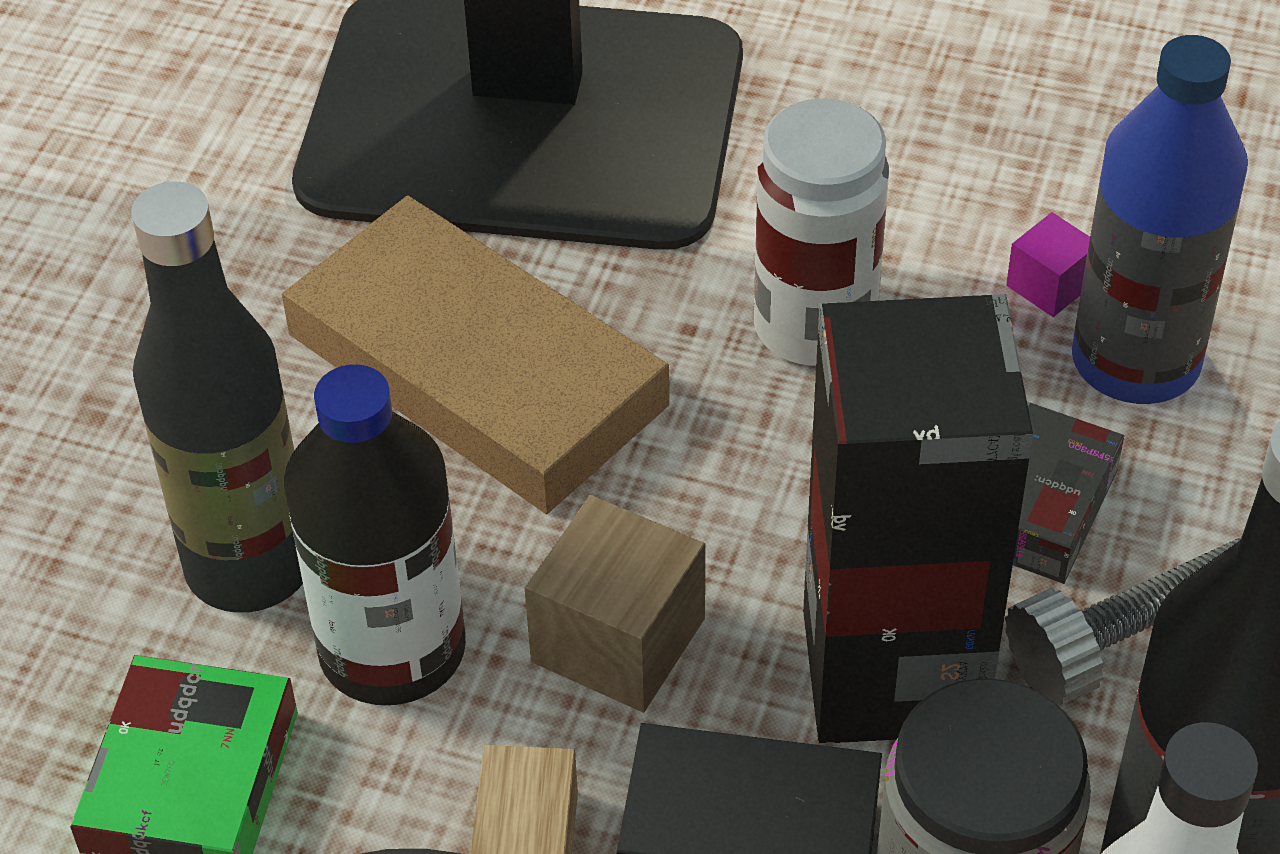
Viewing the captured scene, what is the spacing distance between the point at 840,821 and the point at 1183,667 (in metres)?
0.19

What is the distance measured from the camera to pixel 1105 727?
3.725ft

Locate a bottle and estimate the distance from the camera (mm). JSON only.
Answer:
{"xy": [375, 544], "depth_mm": 1059}

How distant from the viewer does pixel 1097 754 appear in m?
1.13

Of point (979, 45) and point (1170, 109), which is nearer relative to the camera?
point (1170, 109)

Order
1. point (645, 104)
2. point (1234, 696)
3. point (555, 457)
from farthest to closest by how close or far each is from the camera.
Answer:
point (645, 104) → point (555, 457) → point (1234, 696)

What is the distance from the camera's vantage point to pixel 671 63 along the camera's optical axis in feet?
4.57

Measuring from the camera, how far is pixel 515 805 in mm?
1075

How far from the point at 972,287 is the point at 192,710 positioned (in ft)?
1.46

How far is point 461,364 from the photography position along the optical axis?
1233mm

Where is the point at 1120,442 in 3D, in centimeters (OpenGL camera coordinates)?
(22.1, -0.7, -120.1)

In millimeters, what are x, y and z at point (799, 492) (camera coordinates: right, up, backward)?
(75, -31, -1221)

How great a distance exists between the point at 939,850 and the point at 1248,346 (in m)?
0.39

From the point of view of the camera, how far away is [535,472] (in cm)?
119.5

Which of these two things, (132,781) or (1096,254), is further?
(1096,254)

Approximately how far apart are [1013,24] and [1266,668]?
0.60 m

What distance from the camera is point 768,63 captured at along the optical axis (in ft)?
4.62

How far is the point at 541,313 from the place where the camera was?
1.25 metres
